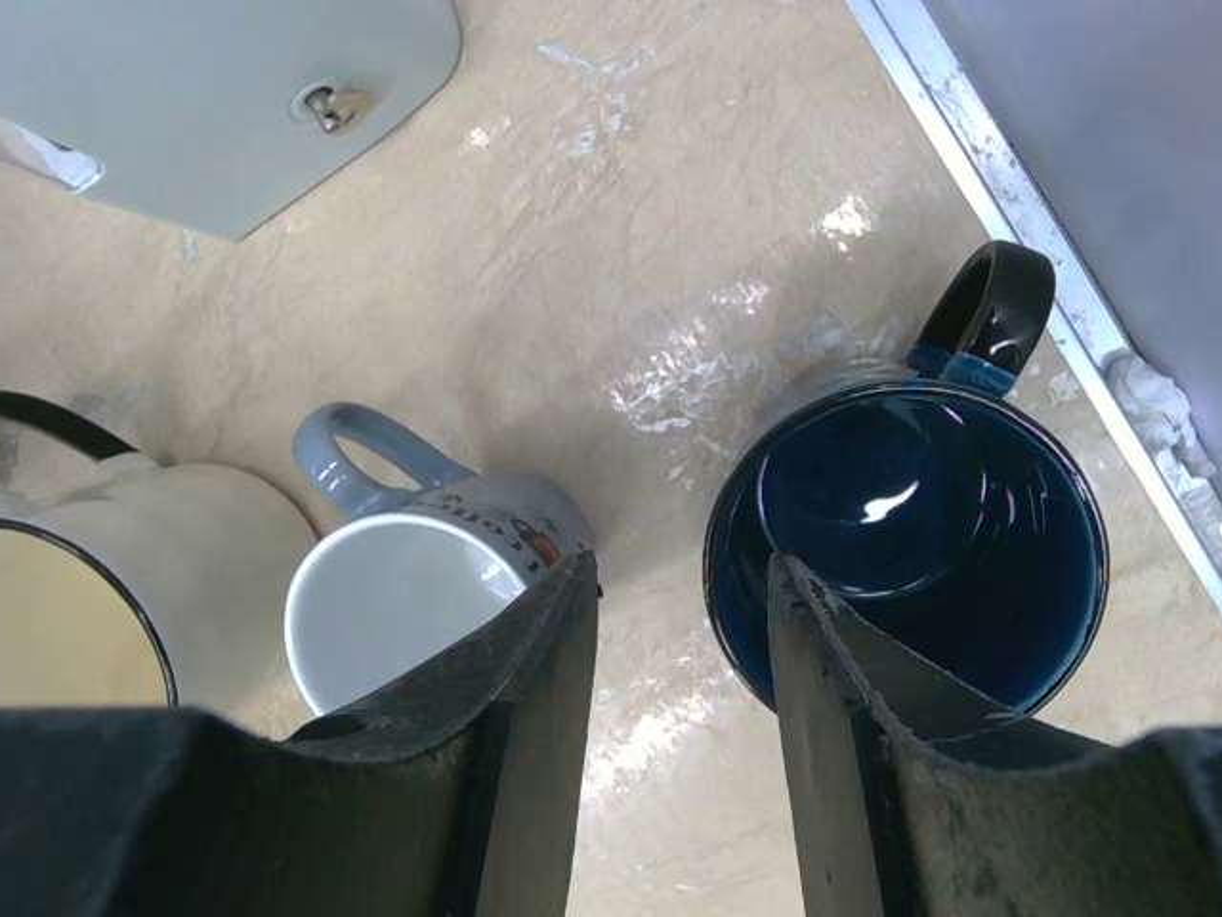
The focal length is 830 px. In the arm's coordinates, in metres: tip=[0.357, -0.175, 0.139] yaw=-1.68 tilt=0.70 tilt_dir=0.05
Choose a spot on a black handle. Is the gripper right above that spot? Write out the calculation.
Black handle: at (6, 405)
Where the gripper would land: (703, 559)
Error right in the image: about -0.210 m
Error up in the image: about 0.032 m
Image right, in the arm's axes = (cos(yaw), sin(yaw)) = (cos(-1.68), sin(-1.68)) = (-0.109, -0.994)
Image up, in the arm's axes = (-sin(yaw), cos(yaw)) = (0.994, -0.109)
Move = error right * image right + error up * image up = -0.210 * (-0.109, -0.994) + 0.032 * (0.994, -0.109) = (0.055, 0.205) m
Target = tip + move = (0.357, -0.175) + (0.055, 0.205) = (0.412, 0.030) m
Distance to move = sqrt(0.055^2 + 0.205^2) = 0.212 m
Lined up (within 0.02 m)? 0.212 >= 0.02, so no
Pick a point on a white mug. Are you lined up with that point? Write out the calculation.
White mug: at (365, 587)
Where the gripper would land: (703, 559)
Error right in the image: about -0.091 m
Error up in the image: about -0.014 m
Image right, in the arm's axes = (cos(yaw), sin(yaw)) = (cos(-1.68), sin(-1.68)) = (-0.109, -0.994)
Image up, in the arm's axes = (-sin(yaw), cos(yaw)) = (0.994, -0.109)
Move = error right * image right + error up * image up = -0.091 * (-0.109, -0.994) + (-0.014) * (0.994, -0.109) = (-0.004, 0.092) m
Target = tip + move = (0.357, -0.175) + (-0.004, 0.092) = (0.353, -0.083) m
Distance to move = sqrt((-0.004)^2 + 0.092^2) = 0.092 m
Lined up (within 0.02 m)? 0.092 >= 0.02, so no
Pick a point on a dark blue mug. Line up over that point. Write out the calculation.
Dark blue mug: at (905, 482)
Where the gripper would land: (703, 559)
Error right in the image: about 0.056 m
Error up in the image: about 0.007 m
Image right, in the arm's axes = (cos(yaw), sin(yaw)) = (cos(-1.68), sin(-1.68)) = (-0.109, -0.994)
Image up, in the arm's axes = (-sin(yaw), cos(yaw)) = (0.994, -0.109)
Move = error right * image right + error up * image up = 0.056 * (-0.109, -0.994) + 0.007 * (0.994, -0.109) = (0.001, -0.056) m
Target = tip + move = (0.357, -0.175) + (0.001, -0.056) = (0.358, -0.231) m
Distance to move = sqrt(0.001^2 + (-0.056)^2) = 0.056 m
Already lined up (within 0.02 m)? 0.056 >= 0.02, so no
